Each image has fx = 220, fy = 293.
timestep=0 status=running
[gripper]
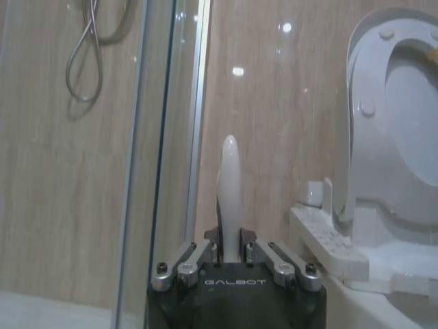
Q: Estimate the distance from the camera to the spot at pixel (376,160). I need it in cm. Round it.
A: 51
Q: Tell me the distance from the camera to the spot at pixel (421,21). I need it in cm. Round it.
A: 62
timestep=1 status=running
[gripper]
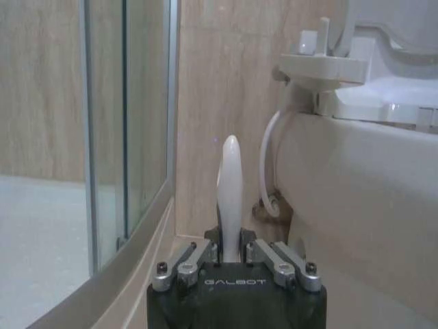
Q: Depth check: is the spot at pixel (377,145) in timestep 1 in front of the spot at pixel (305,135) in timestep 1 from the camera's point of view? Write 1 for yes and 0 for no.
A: 1
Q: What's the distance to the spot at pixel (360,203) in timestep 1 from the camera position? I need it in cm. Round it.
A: 35
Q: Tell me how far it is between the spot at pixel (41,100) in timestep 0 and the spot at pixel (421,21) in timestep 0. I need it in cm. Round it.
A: 136
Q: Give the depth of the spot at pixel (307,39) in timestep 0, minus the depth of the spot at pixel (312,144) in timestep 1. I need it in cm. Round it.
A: 40
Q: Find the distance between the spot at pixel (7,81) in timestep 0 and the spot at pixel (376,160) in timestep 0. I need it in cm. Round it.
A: 136
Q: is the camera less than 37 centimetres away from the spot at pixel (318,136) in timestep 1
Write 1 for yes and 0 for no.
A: 0
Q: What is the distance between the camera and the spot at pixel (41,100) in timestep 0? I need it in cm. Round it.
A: 93
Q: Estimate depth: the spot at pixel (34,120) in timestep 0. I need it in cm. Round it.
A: 92
